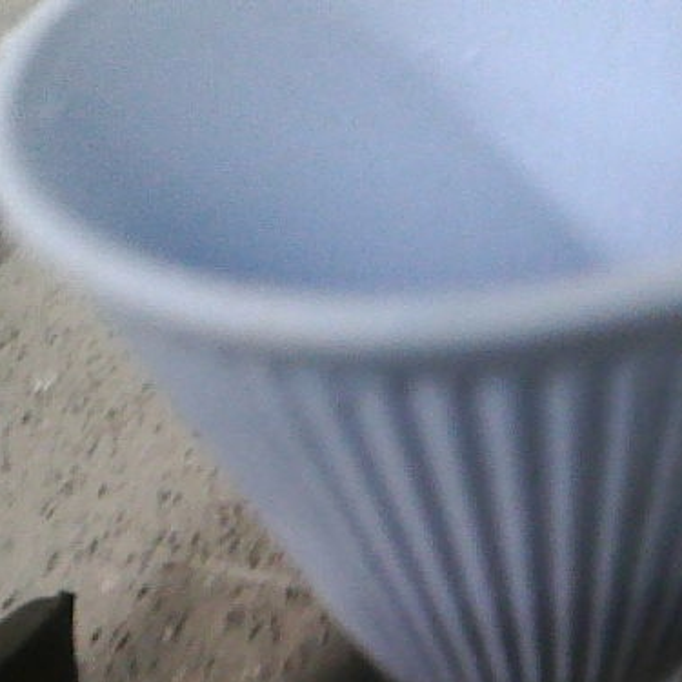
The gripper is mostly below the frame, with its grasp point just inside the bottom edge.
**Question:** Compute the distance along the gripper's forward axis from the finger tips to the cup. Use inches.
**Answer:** 1

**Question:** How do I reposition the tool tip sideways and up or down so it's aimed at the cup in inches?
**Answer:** 0 to the right, 2 up

